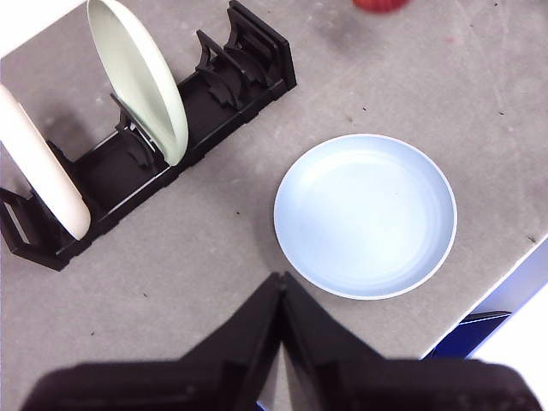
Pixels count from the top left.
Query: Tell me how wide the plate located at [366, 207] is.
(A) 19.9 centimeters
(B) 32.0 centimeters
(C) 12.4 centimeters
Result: (A) 19.9 centimeters
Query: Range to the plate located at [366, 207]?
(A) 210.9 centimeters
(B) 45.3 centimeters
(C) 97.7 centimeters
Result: (B) 45.3 centimeters
